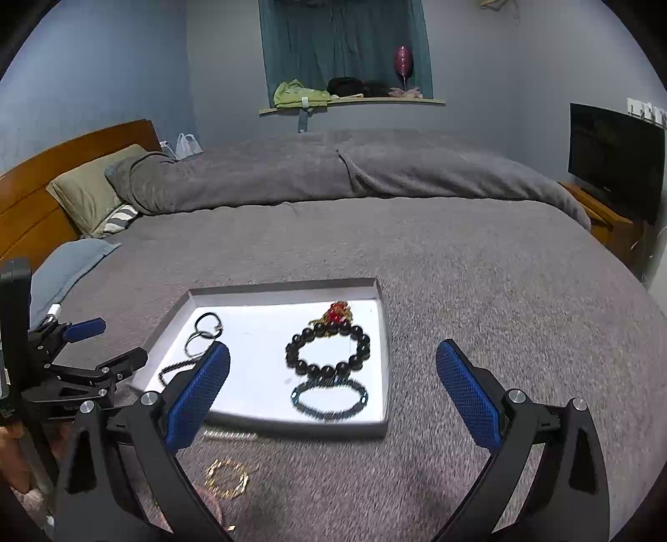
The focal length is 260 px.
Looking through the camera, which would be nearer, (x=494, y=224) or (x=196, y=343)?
(x=196, y=343)

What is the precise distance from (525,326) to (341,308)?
9.44 inches

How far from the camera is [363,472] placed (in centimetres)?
15.8

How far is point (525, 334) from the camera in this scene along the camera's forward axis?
0.238 metres

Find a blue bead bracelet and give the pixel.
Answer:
[329,397]

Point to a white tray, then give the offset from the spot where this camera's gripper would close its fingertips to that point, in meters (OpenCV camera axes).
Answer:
(385,358), offset (0.053, 0.047, 0.109)

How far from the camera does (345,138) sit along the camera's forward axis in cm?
106.8

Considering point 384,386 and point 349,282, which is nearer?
point 384,386

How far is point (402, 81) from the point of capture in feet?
6.763

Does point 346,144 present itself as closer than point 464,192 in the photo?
No

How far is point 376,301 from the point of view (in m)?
0.330

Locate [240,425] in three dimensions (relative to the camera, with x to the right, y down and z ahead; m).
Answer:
(-0.080, 0.136, 0.191)

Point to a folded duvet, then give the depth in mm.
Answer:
(333, 175), 694 mm

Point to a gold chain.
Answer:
(227, 477)

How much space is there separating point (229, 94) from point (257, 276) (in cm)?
229.4

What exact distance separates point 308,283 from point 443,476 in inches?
10.72

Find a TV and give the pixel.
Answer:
(615,160)

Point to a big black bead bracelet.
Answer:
[327, 348]

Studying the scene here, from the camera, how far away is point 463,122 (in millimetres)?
1765

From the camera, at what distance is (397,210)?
0.590 meters

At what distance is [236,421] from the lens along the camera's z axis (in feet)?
0.616

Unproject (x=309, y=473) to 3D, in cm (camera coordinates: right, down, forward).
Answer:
(-1.8, 16.3, 16.2)

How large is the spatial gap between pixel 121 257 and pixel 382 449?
0.831 m
